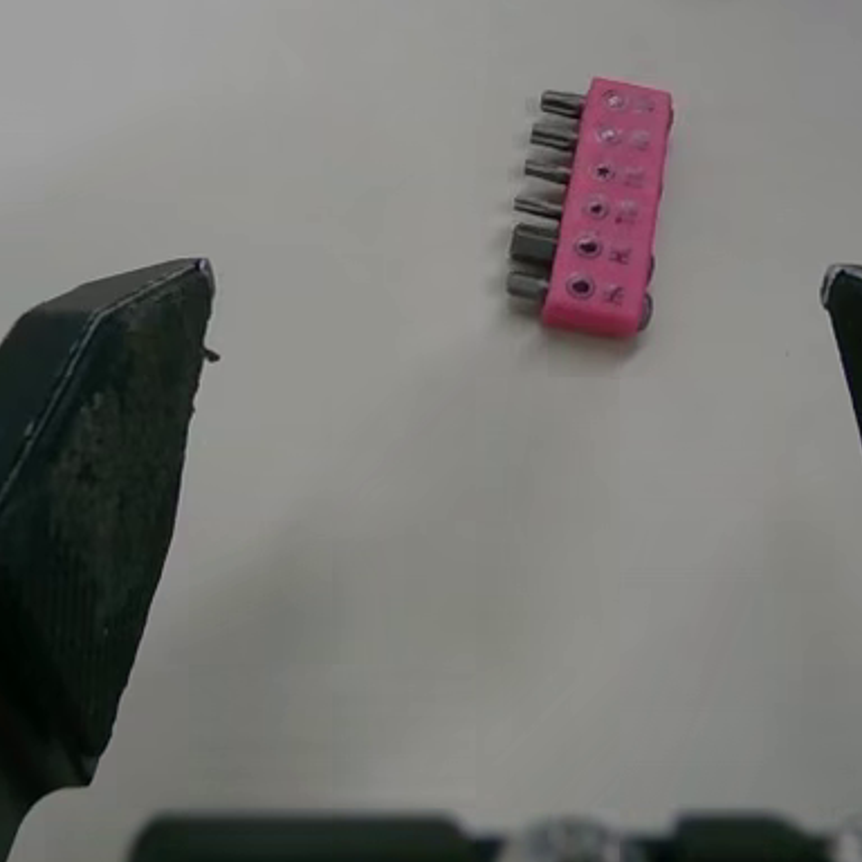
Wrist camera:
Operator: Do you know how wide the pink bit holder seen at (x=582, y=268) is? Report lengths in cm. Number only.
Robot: 2.5
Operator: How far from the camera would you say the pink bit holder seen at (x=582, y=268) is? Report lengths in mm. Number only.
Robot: 155
